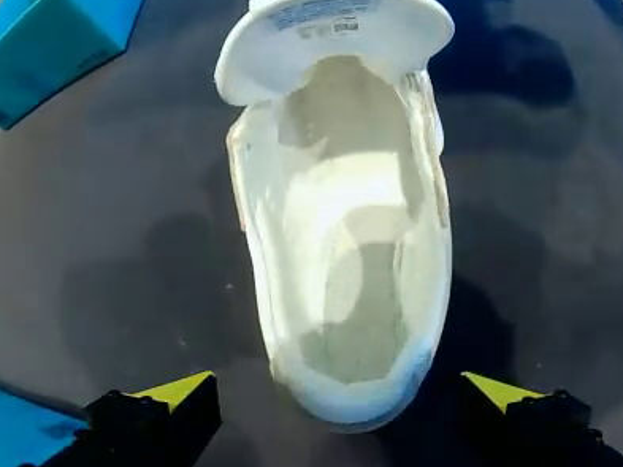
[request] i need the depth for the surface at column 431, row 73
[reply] About 23.5 cm
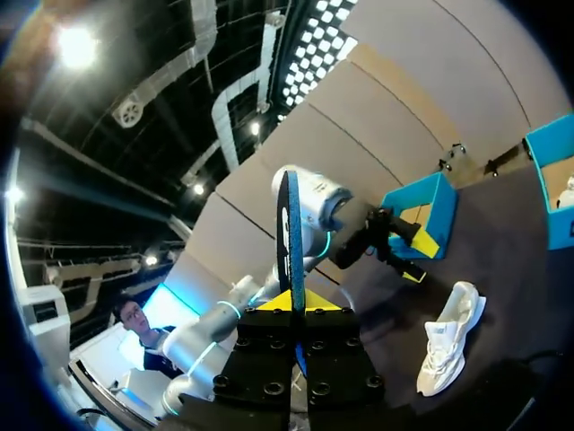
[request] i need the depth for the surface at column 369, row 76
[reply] About 164.6 cm
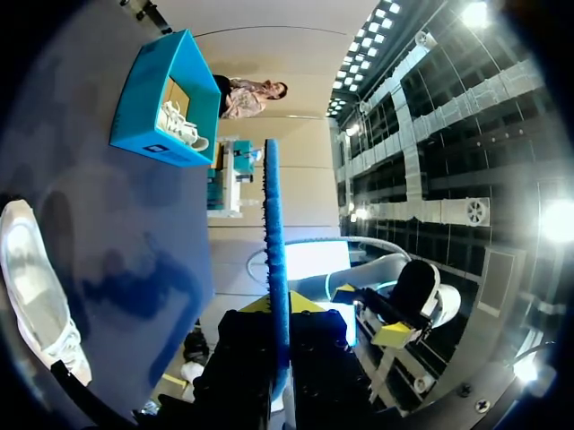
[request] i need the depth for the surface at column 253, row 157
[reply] About 184.7 cm
